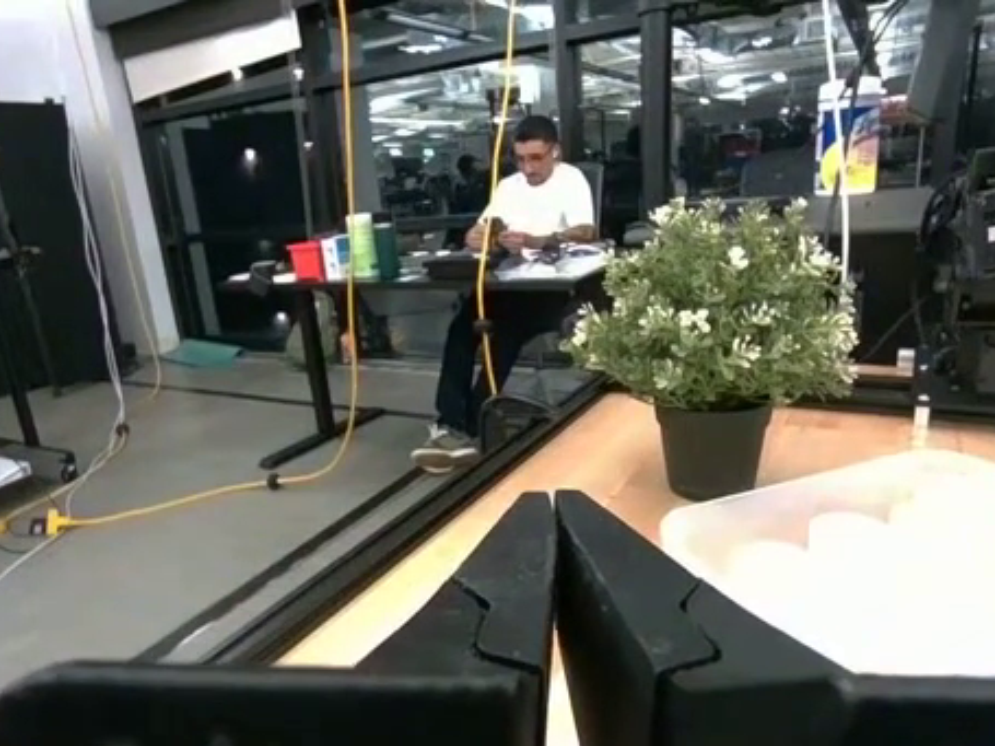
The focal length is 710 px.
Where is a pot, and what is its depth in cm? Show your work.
Location: (713, 438)
Edge pixels: (664, 454), (760, 452)
Apparent size = sqrt((760 - 664)**2 + (454 - 452)**2) = 96 px
Physical size ~ 6.8 cm
Distance from the camera = focal length * physical size / apparent size = 710 * 6.8 / 96 = 50.3 cm
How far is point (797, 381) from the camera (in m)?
0.459
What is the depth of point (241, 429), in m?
3.308
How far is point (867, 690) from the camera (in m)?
0.034
